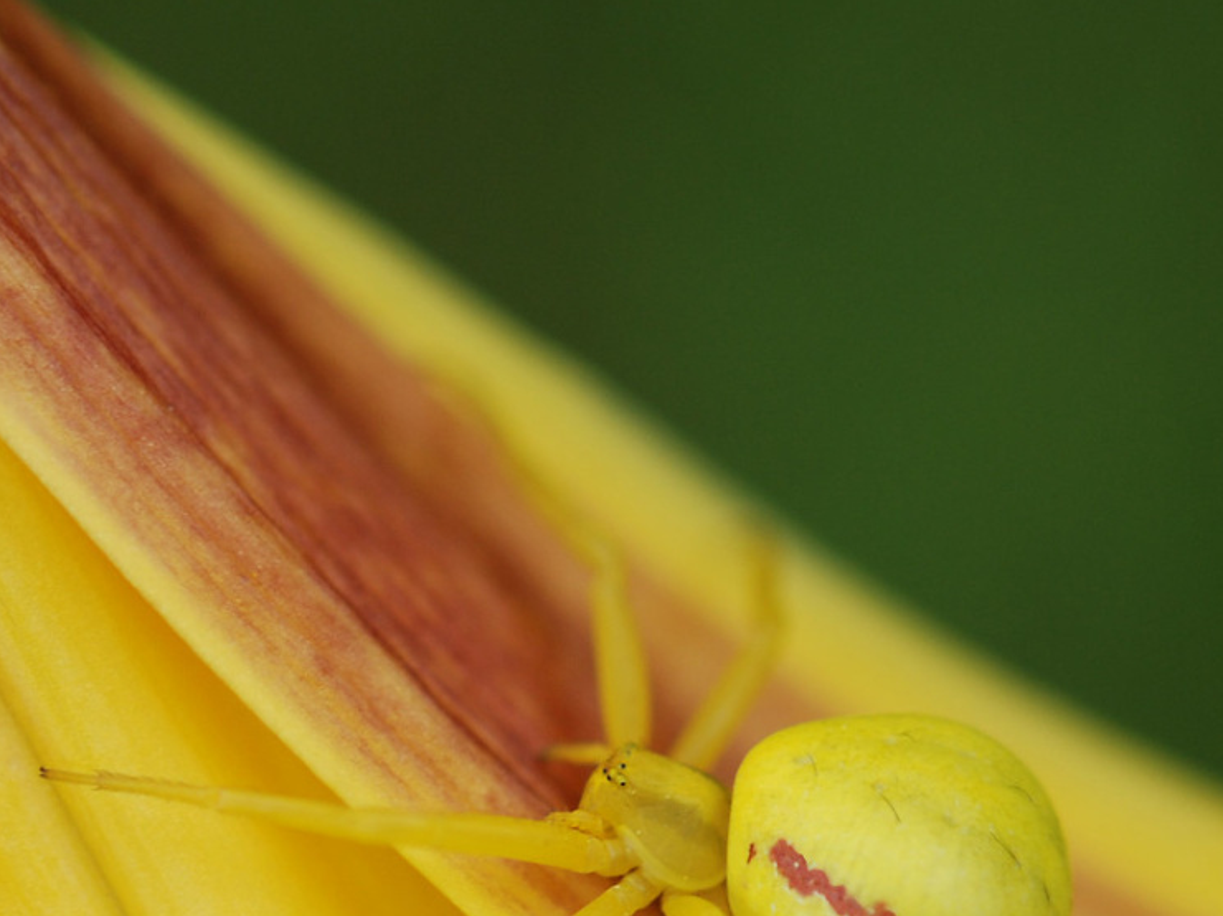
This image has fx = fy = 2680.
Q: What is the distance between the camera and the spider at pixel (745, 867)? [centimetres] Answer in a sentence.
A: It's roughly 6.1 centimeters from the lens.
